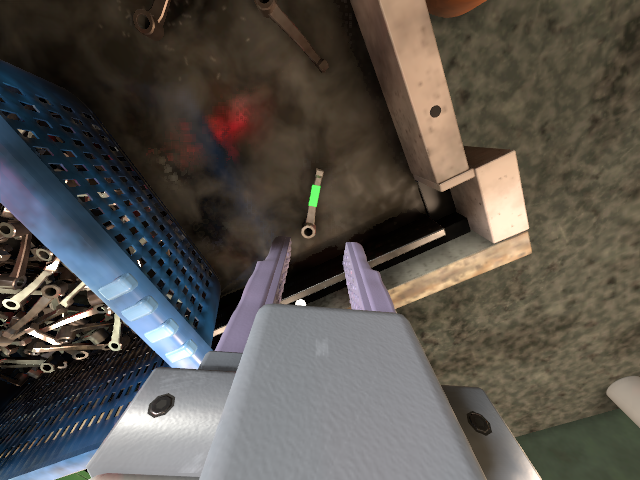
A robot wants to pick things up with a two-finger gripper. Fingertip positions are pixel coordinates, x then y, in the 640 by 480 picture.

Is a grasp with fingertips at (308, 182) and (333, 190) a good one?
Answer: No

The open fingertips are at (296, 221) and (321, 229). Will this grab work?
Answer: Yes

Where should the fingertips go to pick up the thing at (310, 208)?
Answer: [[309, 240], [319, 160]]

